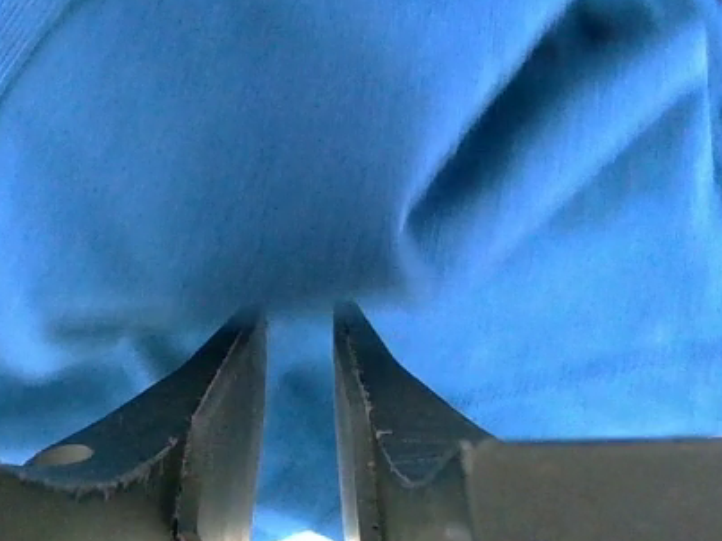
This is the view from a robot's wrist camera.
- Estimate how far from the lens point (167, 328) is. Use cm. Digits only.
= 13.7
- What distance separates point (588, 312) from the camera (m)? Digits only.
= 0.157
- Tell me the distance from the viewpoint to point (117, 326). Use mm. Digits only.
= 134
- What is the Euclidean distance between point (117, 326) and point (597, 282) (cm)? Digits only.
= 9.8
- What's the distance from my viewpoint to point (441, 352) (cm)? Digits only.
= 16.4
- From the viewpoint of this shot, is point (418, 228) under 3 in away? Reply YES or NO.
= NO
